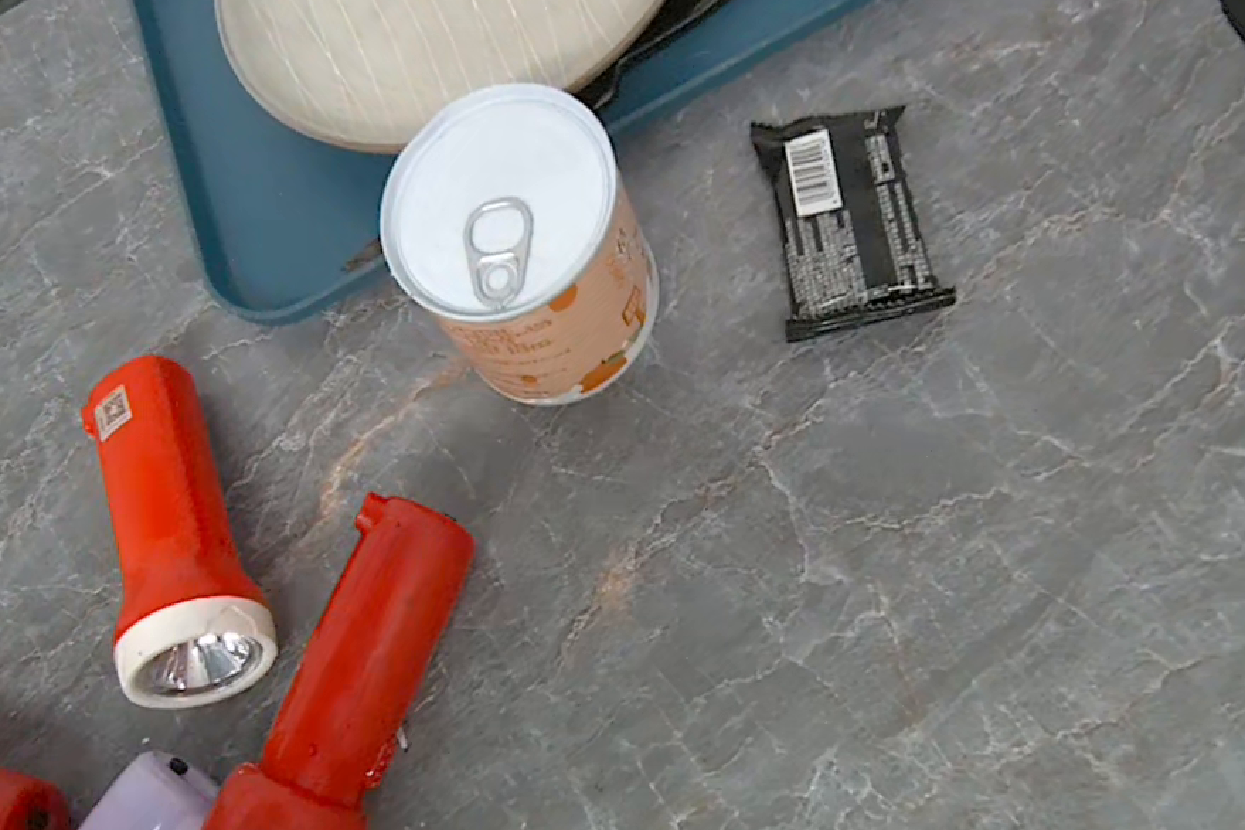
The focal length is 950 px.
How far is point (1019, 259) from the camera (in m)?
0.307
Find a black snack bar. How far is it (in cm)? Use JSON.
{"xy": [851, 223], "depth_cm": 31.0}
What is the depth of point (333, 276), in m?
0.365
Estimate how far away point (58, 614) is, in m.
0.360
